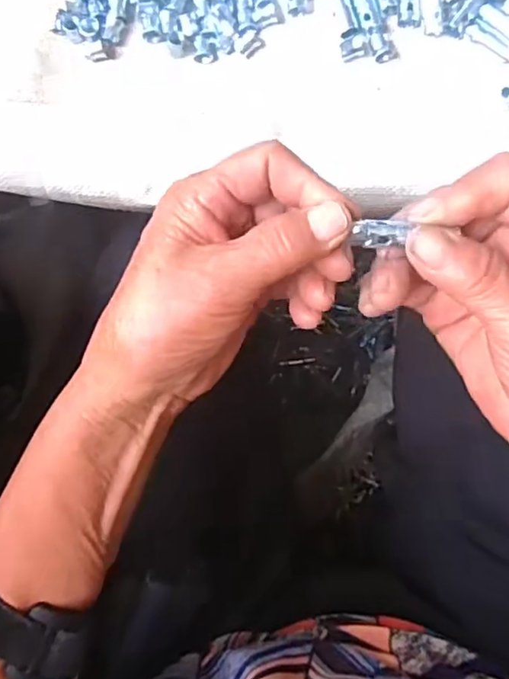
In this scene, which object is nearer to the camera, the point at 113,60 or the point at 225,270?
the point at 225,270

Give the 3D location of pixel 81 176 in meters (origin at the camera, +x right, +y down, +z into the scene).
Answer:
(-0.101, -0.096, 0.318)

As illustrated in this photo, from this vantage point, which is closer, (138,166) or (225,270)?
(225,270)

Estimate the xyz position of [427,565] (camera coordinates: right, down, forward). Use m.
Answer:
(0.104, 0.133, 0.394)

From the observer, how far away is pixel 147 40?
303 mm

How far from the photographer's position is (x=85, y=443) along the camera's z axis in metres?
0.24

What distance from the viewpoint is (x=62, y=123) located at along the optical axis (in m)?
0.31

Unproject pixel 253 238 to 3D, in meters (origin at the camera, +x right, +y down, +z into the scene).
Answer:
(-0.001, -0.040, 0.219)

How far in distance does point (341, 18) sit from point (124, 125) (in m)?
0.13

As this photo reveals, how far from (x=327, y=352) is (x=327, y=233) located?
42.9 cm

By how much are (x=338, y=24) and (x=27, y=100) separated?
0.590 feet

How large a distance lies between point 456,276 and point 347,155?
0.365 ft

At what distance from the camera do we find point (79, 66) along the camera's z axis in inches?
12.05

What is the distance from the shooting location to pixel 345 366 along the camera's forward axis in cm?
64.9

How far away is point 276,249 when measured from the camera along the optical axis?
217mm

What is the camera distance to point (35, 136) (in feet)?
1.02

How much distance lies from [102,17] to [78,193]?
10.1cm

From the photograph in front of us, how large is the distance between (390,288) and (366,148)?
103 millimetres

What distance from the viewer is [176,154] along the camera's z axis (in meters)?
0.31

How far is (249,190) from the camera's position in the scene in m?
0.23

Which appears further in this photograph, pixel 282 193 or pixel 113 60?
pixel 113 60
